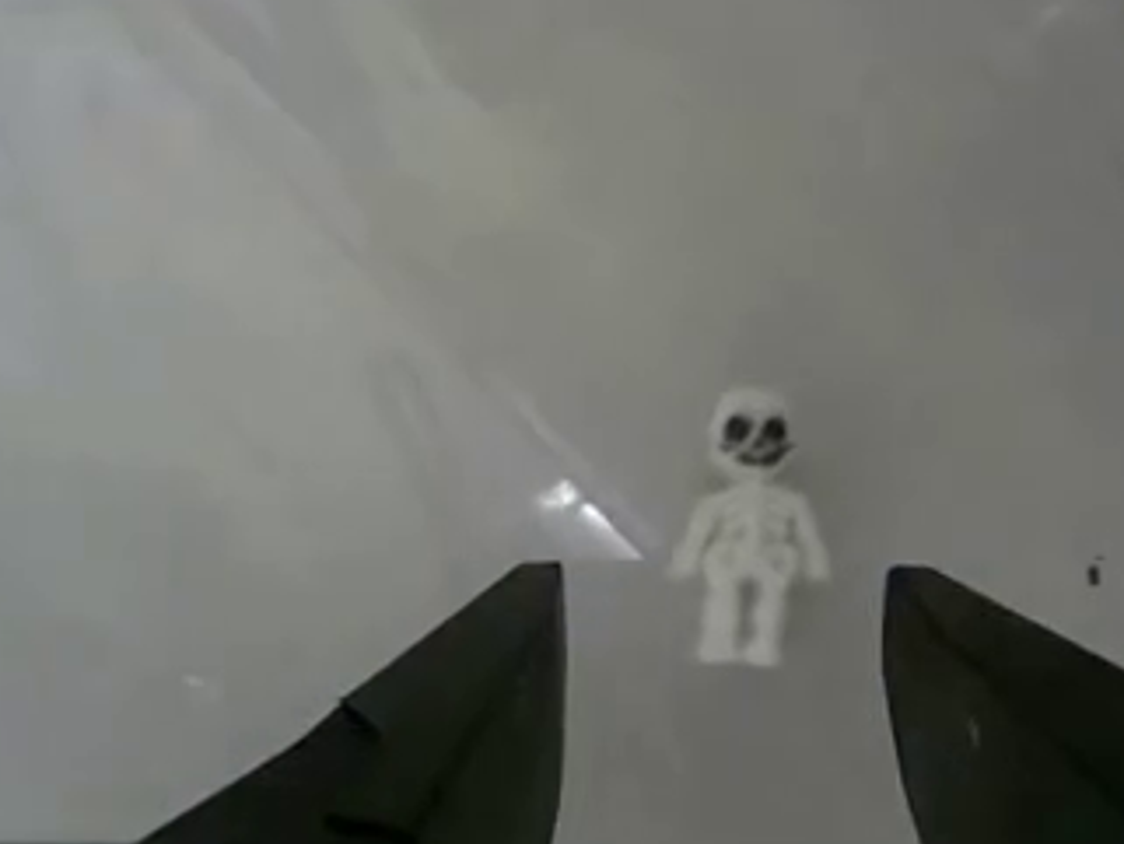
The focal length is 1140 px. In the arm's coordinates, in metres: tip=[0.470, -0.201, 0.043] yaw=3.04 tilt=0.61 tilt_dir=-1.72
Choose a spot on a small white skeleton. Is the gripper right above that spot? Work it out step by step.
Small white skeleton: pixel (751, 544)
Spot straight below the gripper: (695, 644)
Offset right in the image ≈ 0.008 m
Offset up in the image ≈ 0.013 m
Image right, in the arm's axes = (cos(yaw), sin(yaw)) = (cos(3.04), sin(3.04)) = (-0.995, 0.101)
Image up, in the arm's axes = (-sin(yaw), cos(yaw)) = (-0.101, -0.995)
Move = offset right × image right + offset up × image up = 0.008 × (-0.995, 0.101) + 0.013 × (-0.101, -0.995) = (-0.009, -0.012) m
Target = tip + move = (0.470, -0.201) + (-0.009, -0.012) = (0.461, -0.213) m
Distance to move = √((-0.009)² + (-0.012)²) = 0.015 m
Lined up (within 0.02 m)? 0.015 < 0.02, so yes
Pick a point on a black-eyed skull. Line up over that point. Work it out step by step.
Black-eyed skull: pixel (751, 439)
Spot straight below the gripper: (695, 644)
Offset right in the image ≈ 0.008 m
Offset up in the image ≈ 0.027 m
Image right, in the arm's axes = (cos(yaw), sin(yaw)) = (cos(3.04), sin(3.04)) = (-0.995, 0.101)
Image up, in the arm's axes = (-sin(yaw), cos(yaw)) = (-0.101, -0.995)
Move = offset right × image right + offset up × image up = 0.008 × (-0.995, 0.101) + 0.027 × (-0.101, -0.995) = (-0.011, -0.026) m
Target = tip + move = (0.470, -0.201) + (-0.011, -0.026) = (0.459, -0.227) m
Distance to move = √((-0.011)² + (-0.026)²) = 0.028 m
Lined up to begin with (within 0.02 m)? 0.028 ≥ 0.02, so no
